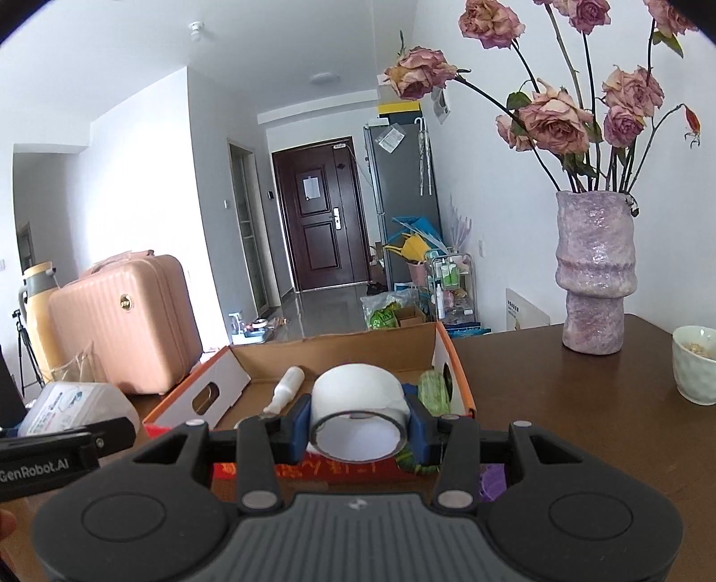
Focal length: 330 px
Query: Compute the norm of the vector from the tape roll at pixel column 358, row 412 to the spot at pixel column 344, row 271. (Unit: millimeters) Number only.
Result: 4722
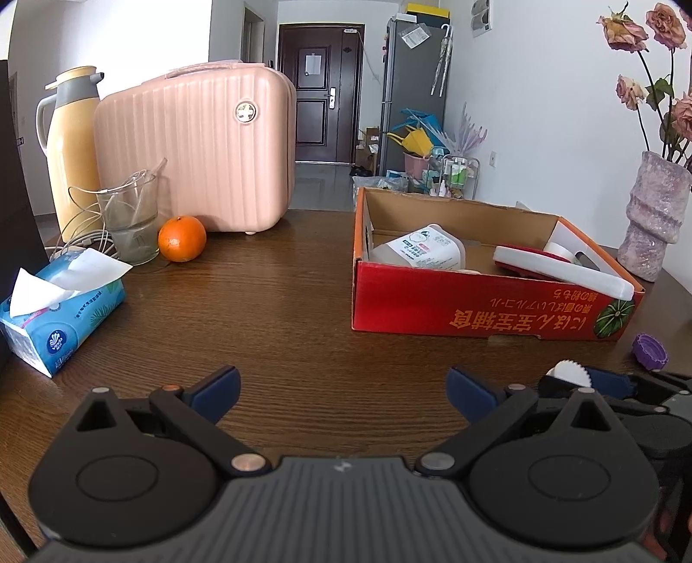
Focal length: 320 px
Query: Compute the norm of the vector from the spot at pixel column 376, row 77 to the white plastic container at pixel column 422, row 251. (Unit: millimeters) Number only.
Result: 4502
